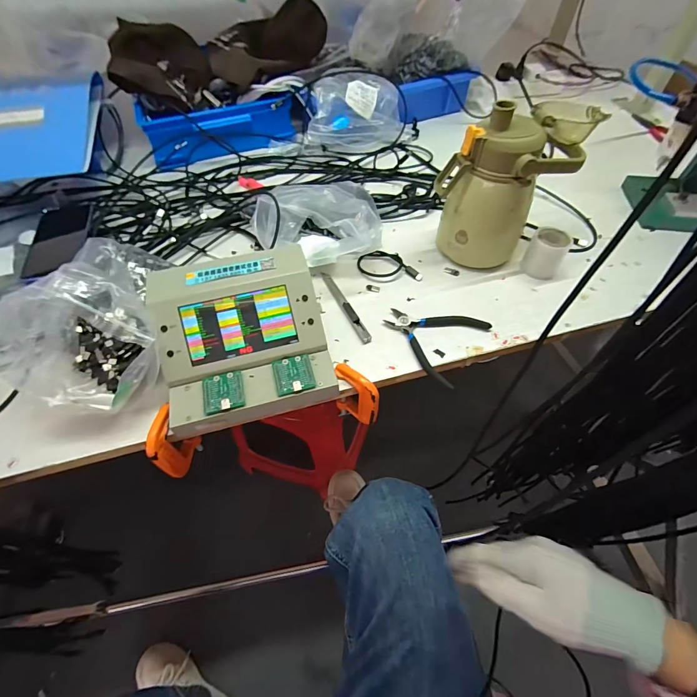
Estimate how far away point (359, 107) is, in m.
0.613
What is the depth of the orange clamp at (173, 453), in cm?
37.6
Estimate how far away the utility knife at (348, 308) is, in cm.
45.2
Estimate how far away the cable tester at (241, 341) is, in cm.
38.1
